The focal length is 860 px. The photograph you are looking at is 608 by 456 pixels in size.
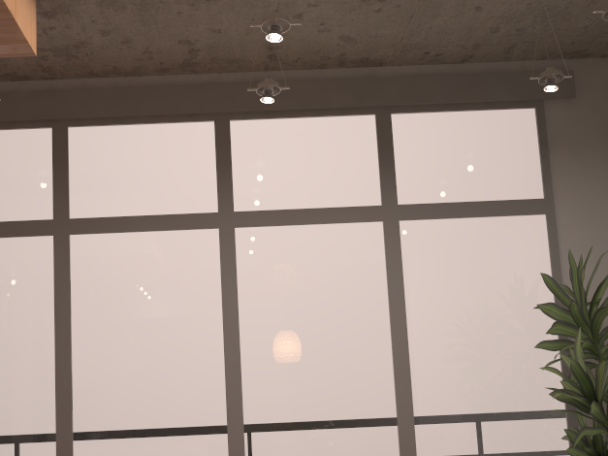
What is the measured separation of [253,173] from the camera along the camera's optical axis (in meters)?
5.36

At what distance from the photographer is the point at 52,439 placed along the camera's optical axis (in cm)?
495

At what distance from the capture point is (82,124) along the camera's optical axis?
17.5 feet

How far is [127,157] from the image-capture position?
209 inches

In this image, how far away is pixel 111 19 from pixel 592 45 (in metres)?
2.94

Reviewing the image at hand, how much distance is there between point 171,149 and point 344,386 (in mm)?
1812

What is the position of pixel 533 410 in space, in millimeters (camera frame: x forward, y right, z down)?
(5219, 1375, 1100)

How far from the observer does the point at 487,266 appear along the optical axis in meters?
5.36

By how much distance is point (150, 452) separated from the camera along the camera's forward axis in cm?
499

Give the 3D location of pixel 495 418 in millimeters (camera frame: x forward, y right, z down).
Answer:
(5192, 1141, 1145)

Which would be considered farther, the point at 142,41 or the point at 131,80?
the point at 131,80

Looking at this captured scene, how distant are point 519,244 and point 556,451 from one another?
1.26 metres

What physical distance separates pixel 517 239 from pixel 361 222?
97 centimetres

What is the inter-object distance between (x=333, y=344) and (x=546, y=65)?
227 centimetres

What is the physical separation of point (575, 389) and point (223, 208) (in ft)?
7.44

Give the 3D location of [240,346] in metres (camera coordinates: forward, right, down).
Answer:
(5.14, -0.39, 0.72)

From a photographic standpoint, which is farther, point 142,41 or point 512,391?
point 512,391

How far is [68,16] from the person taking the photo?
4513 millimetres

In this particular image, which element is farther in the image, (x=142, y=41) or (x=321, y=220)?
(x=321, y=220)

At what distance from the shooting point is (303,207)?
17.5ft

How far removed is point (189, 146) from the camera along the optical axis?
536cm
